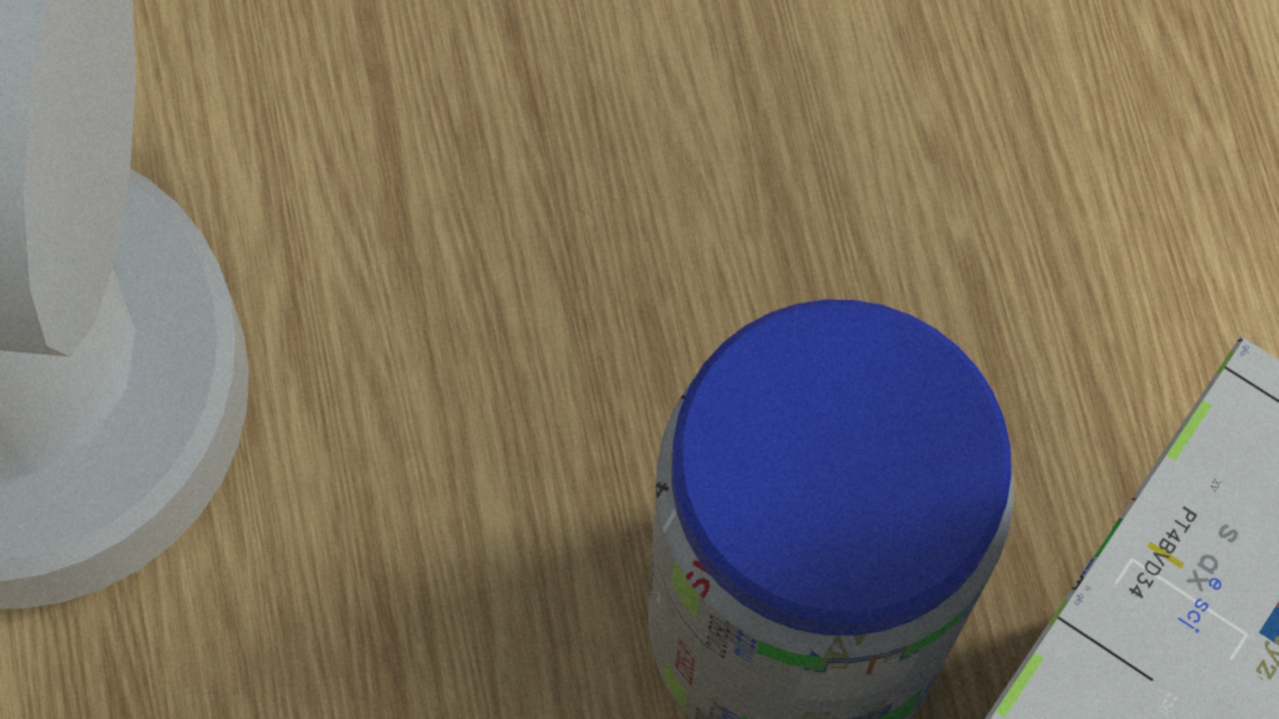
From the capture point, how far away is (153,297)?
26.23 inches

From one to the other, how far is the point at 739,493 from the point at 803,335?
37 millimetres

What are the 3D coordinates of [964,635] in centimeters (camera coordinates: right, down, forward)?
(8.3, 7.0, 67.5)

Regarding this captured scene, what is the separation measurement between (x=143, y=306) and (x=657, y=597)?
15.6 cm

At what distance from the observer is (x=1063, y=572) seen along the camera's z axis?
68.1cm

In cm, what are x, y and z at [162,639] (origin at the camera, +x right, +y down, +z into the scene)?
(-12.1, 7.1, 67.3)

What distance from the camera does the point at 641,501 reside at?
2.251 feet

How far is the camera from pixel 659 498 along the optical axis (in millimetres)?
557

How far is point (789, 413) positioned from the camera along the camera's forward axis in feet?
1.78

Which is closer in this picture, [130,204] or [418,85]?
[130,204]

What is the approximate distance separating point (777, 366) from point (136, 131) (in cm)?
24.7

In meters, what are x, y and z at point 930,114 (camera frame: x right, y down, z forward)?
(0.079, -0.067, 0.724)

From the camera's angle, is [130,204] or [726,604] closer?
[726,604]

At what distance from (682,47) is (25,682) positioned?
244 mm

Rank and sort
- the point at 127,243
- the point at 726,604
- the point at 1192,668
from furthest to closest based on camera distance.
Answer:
the point at 127,243 → the point at 726,604 → the point at 1192,668

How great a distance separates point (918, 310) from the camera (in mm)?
705

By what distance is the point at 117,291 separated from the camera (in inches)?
25.33

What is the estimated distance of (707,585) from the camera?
54.9cm

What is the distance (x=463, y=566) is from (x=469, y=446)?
1.27 inches

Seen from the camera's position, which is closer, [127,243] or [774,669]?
[774,669]

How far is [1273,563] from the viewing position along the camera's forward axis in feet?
1.52

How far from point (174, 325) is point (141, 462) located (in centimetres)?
3.7

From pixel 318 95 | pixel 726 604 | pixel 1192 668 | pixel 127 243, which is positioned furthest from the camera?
pixel 318 95
